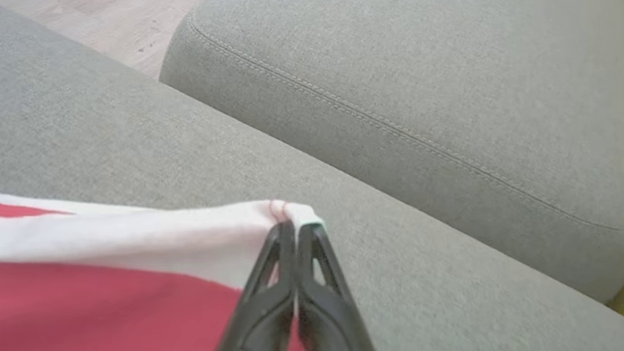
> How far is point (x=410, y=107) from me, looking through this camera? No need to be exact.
About 421 millimeters.
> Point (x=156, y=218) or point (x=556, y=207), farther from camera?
Point (x=556, y=207).
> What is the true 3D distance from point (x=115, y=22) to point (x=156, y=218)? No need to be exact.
About 1013 millimeters.
